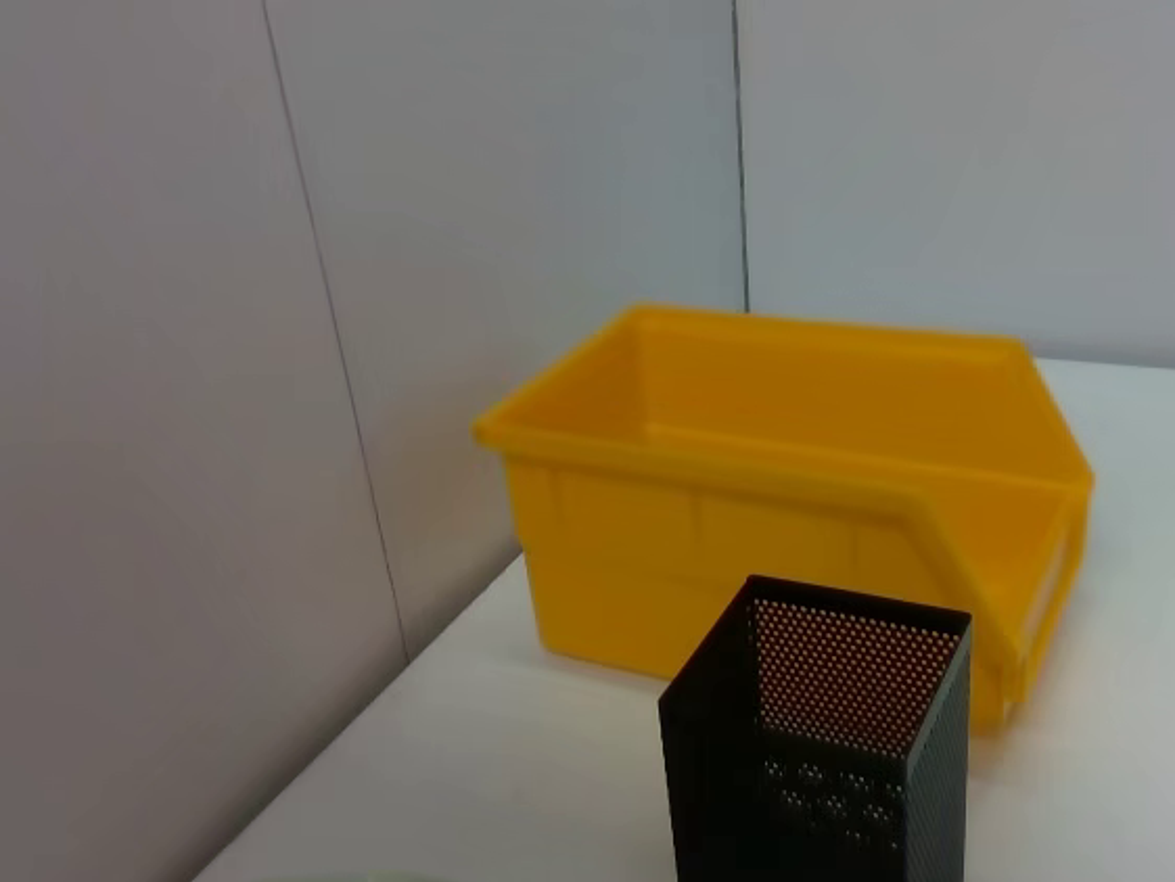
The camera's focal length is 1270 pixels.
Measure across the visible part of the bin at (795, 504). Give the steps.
True size ≈ 25.6 cm
Edges: (477, 442), (1081, 554)
Size in pixels = sqrt((1081 - 477)^2 + (554 - 442)^2) = 614 px
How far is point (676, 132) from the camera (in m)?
0.753
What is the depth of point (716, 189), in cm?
81.8
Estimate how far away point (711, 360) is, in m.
0.590
